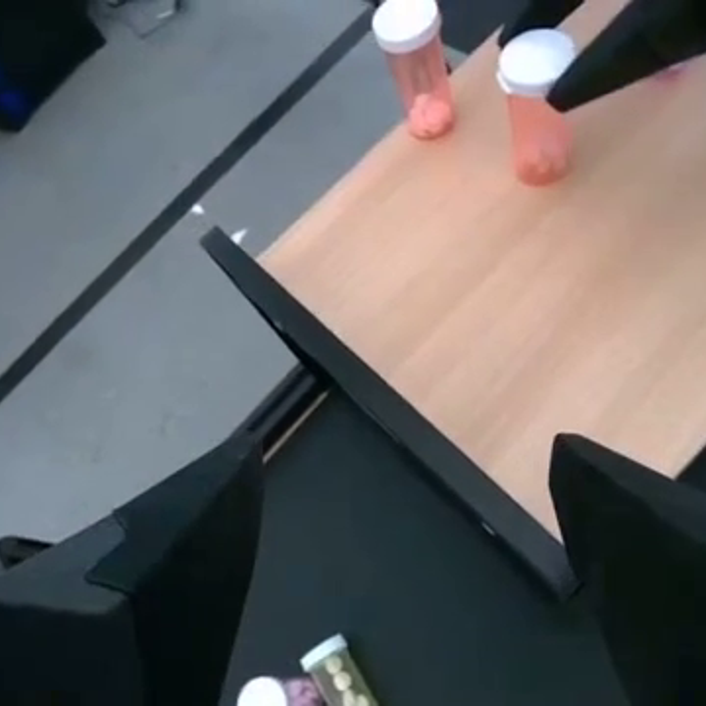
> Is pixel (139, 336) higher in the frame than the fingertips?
yep
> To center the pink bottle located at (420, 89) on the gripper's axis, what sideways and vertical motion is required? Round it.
right 2 cm / up 7 cm
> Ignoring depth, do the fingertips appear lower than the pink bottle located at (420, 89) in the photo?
yep
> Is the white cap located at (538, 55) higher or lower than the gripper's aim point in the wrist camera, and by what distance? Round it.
up 8 cm
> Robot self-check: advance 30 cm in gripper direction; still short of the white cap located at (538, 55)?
nope
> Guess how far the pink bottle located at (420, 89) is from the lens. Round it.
28 cm
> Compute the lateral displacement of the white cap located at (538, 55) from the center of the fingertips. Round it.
right 5 cm
